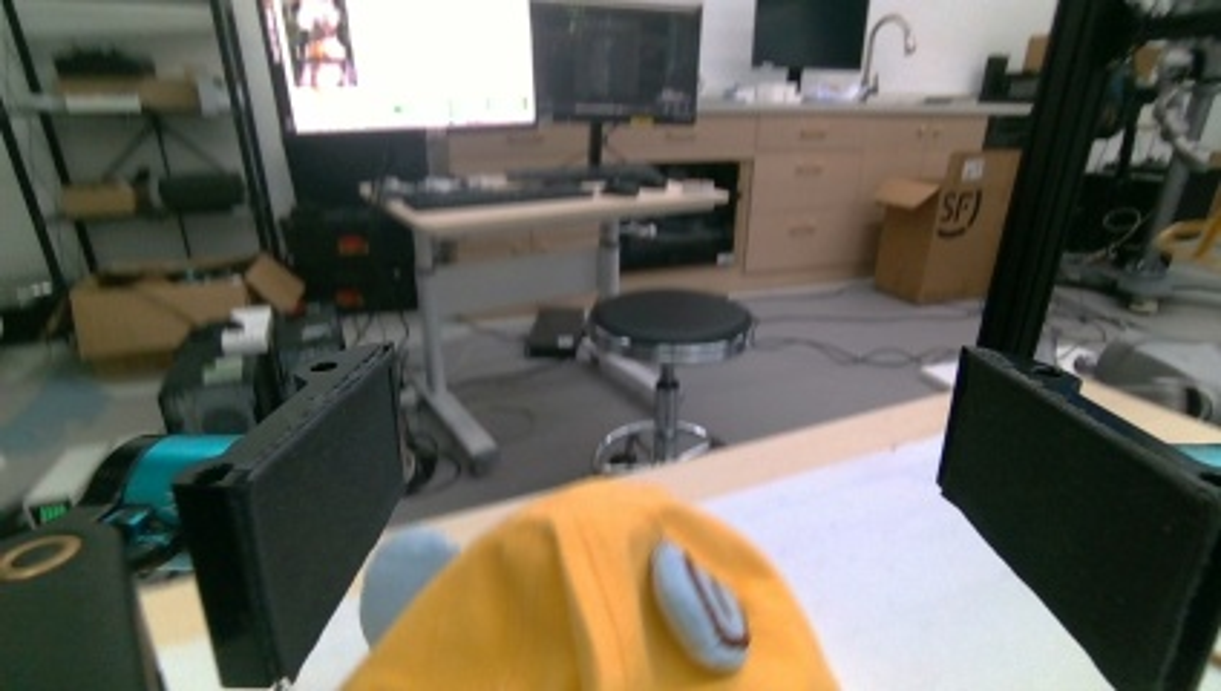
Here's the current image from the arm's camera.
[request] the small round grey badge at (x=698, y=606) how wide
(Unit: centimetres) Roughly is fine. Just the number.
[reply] 2
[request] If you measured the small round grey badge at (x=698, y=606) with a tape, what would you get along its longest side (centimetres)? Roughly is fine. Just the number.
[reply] 4
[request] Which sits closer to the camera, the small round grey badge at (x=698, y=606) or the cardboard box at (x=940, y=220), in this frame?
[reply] small round grey badge
